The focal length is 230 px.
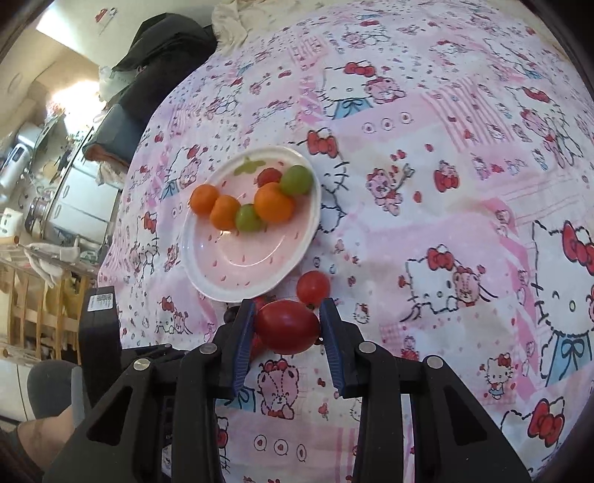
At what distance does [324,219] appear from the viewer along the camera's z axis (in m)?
0.224

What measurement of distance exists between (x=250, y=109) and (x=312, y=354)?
1.263 feet

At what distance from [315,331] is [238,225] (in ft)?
0.585

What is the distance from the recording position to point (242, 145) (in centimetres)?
31.5

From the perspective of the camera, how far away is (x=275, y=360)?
0.197 m

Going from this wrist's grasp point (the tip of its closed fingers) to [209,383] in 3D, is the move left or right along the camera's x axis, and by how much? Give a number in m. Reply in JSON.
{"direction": "left", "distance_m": 0.027}

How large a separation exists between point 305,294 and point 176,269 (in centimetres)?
20.9

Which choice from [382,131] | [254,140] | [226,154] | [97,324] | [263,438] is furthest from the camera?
[226,154]

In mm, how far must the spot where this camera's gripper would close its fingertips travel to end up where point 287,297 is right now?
89

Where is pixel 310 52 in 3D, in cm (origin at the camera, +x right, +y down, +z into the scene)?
(4.3, -37.8, 32.3)

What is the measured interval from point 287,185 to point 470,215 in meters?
0.176

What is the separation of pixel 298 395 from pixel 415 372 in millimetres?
146

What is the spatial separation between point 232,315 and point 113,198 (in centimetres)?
281.8

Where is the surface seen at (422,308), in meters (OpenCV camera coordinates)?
(0.100, 0.045, 0.144)

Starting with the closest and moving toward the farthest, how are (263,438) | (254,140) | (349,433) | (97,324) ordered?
(97,324)
(349,433)
(263,438)
(254,140)

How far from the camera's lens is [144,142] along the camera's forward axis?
43.7 centimetres

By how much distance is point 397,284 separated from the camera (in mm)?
161

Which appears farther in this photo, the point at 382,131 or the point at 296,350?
the point at 382,131

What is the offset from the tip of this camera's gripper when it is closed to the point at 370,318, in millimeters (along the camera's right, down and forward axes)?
(66, 21, 41)

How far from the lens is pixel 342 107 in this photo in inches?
9.53

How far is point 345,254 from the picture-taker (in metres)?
0.196

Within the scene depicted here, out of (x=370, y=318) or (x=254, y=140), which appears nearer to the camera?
(x=370, y=318)

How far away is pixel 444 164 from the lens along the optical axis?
164 mm

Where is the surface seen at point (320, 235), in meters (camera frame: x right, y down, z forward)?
(0.031, -0.011, 0.219)

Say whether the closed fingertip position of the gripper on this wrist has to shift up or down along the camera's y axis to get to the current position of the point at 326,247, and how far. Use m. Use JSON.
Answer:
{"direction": "up", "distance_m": 0.036}

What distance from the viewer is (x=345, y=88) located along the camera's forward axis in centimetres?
24.9

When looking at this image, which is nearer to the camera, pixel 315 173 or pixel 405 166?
pixel 405 166
